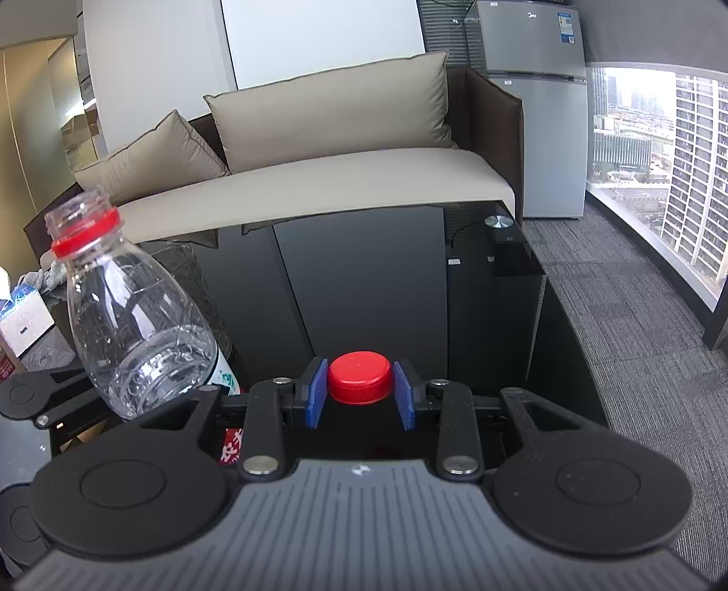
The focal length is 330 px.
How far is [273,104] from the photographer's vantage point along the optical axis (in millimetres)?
1237

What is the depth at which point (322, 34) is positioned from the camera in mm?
1336

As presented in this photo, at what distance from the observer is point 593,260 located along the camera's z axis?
3.886ft

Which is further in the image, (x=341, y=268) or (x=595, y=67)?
(x=595, y=67)

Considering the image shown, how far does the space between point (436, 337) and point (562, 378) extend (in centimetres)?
12.0

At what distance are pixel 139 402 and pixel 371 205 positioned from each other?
0.713 metres

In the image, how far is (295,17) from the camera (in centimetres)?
128.9

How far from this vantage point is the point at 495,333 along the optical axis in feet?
0.946

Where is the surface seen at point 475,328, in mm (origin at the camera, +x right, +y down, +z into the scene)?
(107, 38, 299)

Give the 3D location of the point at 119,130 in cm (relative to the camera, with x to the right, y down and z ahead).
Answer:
(-160.5, -105.2, 164.8)

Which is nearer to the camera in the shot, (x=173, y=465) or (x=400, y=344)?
(x=173, y=465)

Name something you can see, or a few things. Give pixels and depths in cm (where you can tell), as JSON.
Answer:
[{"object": "black glass table", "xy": [364, 282]}, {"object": "red cap", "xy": [360, 377], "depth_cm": 12.9}]

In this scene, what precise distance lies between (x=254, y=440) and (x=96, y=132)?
4516 mm

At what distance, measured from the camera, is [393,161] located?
1085mm

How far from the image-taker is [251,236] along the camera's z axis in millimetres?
586

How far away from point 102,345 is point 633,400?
101.9cm

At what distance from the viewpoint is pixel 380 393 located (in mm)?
128
